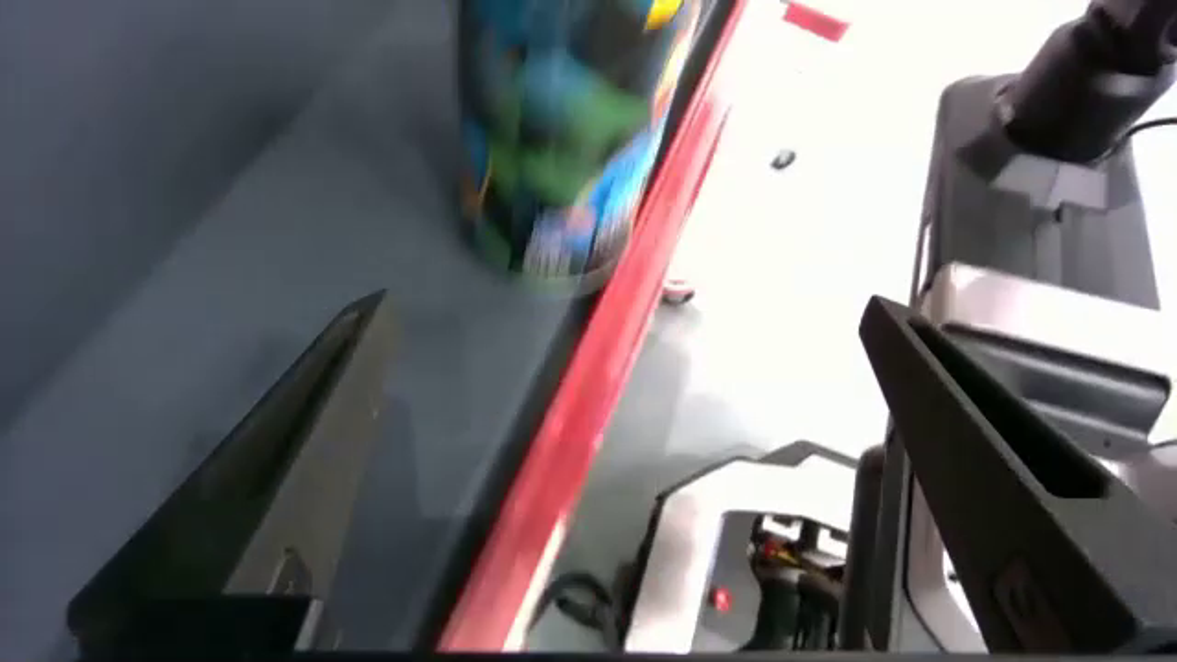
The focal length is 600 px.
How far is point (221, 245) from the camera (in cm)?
21.9
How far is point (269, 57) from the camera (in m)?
0.26
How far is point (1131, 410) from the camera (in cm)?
38.0
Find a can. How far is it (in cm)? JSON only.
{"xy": [571, 63], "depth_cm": 14.1}
